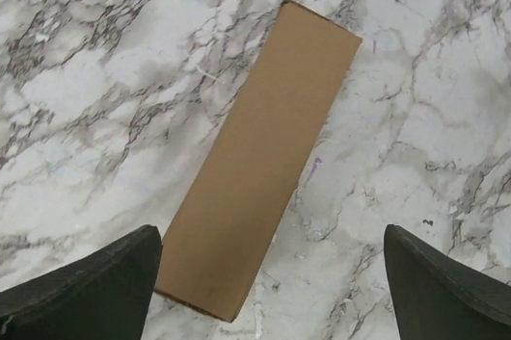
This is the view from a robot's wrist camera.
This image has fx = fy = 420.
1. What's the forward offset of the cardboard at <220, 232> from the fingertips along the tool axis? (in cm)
3.9cm
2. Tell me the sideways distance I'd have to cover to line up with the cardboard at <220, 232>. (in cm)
3.0cm left
